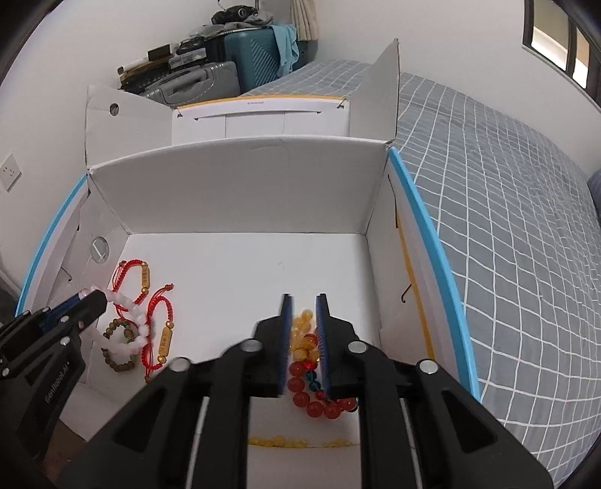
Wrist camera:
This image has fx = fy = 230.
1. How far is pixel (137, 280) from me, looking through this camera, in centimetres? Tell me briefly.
Measured from the camera, pixel (137, 280) is 22.1 cm away.
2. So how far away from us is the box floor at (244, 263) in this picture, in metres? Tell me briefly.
The estimated depth of the box floor at (244, 263) from the camera is 0.240 m.
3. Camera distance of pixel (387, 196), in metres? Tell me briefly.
From the lens, pixel (387, 196) is about 0.187 m away.
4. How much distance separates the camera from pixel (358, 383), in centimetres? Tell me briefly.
Relative to the camera, pixel (358, 383) sits at a depth of 6.3 cm.
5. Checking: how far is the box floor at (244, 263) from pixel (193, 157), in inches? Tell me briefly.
Between the box floor at (244, 263) and pixel (193, 157), the distance is 4.8 in.
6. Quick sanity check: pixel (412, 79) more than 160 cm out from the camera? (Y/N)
N
